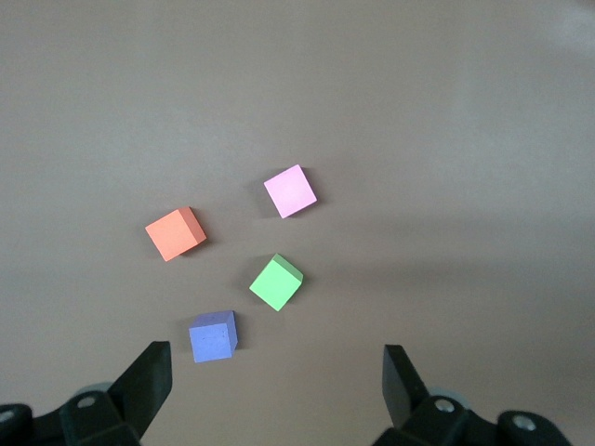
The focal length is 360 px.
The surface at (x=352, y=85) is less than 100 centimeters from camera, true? Yep.
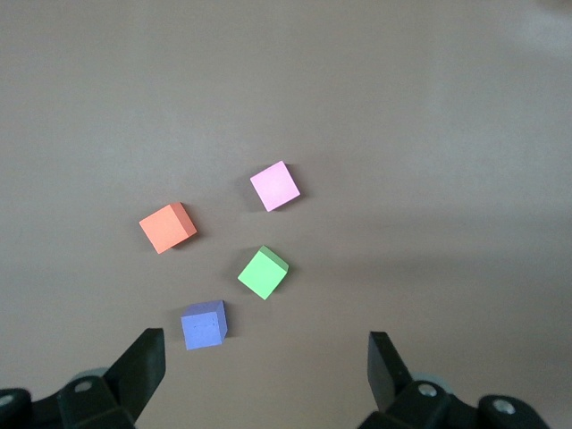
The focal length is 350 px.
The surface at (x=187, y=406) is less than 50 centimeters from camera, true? Nope.
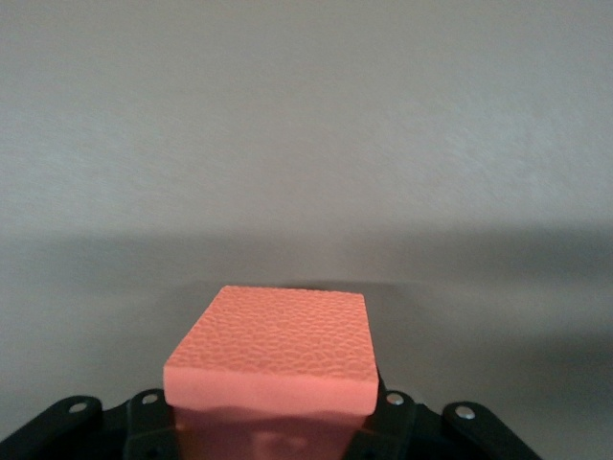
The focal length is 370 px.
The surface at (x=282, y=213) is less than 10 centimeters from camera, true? Nope.
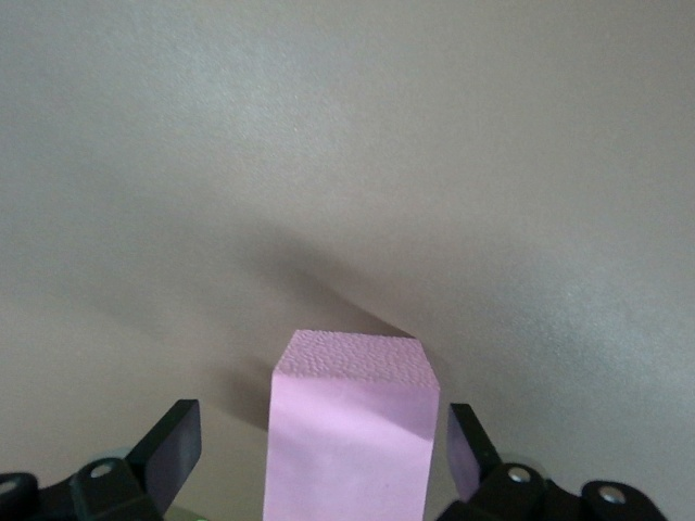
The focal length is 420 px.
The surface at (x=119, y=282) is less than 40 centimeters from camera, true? Yep.
